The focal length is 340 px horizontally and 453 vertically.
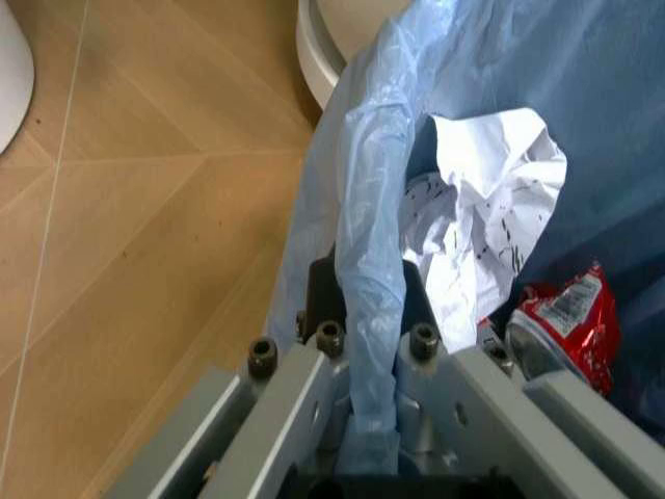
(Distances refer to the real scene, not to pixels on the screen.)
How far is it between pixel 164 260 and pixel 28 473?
21.2 centimetres

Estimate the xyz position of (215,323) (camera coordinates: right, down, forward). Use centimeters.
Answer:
(-14.4, 7.0, 42.4)

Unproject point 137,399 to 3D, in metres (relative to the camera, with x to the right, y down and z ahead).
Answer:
(-0.221, 0.129, 0.384)

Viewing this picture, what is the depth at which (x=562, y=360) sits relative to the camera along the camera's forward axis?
17.6cm

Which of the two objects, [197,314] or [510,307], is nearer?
[510,307]

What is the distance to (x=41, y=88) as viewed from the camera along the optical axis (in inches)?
19.73

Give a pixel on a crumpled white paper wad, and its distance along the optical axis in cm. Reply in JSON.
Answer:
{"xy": [483, 222], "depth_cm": 18.1}

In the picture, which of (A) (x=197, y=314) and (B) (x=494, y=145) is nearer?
(B) (x=494, y=145)

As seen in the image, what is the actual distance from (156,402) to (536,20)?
429mm

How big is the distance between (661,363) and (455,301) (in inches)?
4.51

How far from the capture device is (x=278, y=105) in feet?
1.81

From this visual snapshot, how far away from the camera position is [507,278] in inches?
7.62

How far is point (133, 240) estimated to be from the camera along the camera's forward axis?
1.459 feet

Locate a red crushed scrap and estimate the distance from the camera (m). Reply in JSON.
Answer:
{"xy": [565, 317], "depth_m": 0.180}

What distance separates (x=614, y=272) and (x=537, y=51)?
0.356ft

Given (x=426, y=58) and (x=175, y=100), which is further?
(x=175, y=100)

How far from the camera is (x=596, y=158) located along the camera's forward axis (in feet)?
0.56

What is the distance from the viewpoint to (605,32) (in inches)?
5.77

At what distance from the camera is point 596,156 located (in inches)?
6.72
